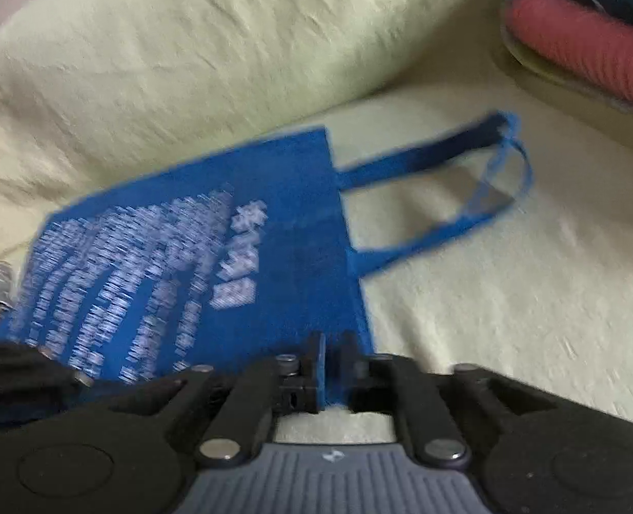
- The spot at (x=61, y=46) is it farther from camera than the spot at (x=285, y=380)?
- Yep
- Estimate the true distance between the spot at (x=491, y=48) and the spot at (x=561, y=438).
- 55.2 cm
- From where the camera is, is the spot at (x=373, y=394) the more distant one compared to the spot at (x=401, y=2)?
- Nope
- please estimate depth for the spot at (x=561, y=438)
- 5.2 cm
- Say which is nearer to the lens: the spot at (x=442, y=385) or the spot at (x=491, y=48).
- The spot at (x=442, y=385)
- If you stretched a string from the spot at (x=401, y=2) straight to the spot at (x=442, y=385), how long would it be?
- 51.7 cm
